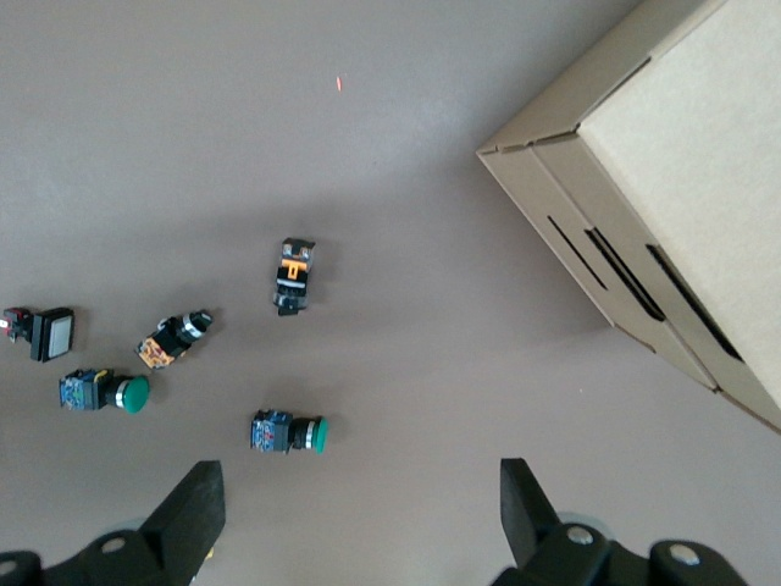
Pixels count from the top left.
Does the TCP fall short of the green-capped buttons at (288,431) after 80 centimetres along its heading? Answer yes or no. No
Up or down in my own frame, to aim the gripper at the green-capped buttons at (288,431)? Down
